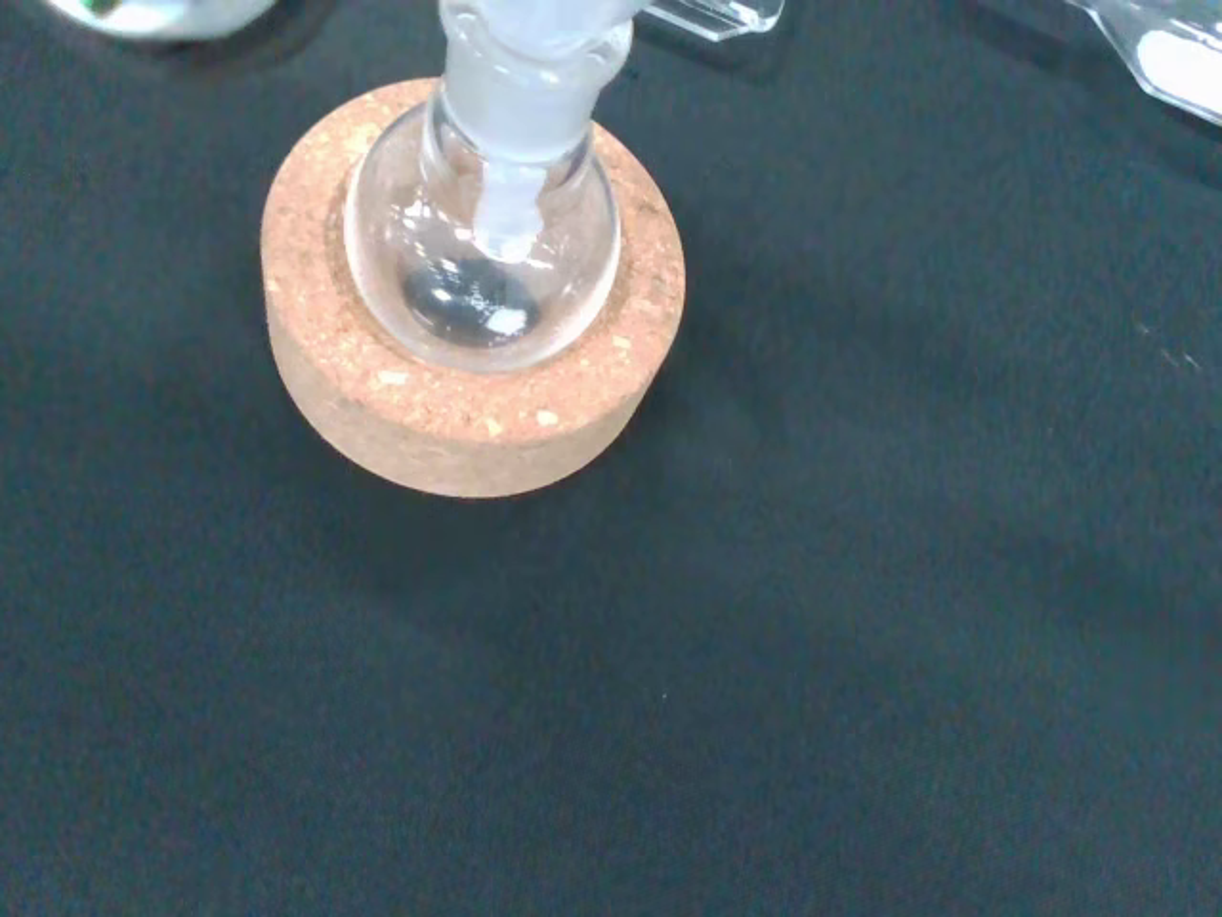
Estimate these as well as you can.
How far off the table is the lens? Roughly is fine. The camera is at 216 millimeters.
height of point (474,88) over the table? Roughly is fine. It's 78 millimeters up.
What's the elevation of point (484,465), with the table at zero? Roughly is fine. Its height is 17 millimeters.
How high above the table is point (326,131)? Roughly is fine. Its height is 29 millimeters.
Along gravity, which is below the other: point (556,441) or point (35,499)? It's point (35,499).
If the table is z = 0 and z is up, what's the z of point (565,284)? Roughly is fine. Its height is 38 millimeters.
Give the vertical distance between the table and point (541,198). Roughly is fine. It's 57 millimeters up.
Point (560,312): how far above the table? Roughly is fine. Its height is 34 millimeters.
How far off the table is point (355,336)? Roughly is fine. Its height is 30 millimeters.
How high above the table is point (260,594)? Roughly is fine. Its height is 0 millimeters.
